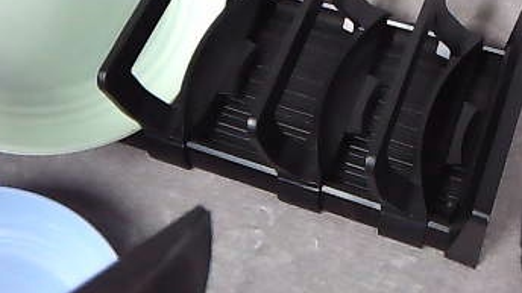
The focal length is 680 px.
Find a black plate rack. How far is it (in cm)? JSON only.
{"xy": [371, 96], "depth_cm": 36.4}
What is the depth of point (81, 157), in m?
0.380
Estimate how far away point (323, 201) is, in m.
0.347
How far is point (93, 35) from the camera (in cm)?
36.0
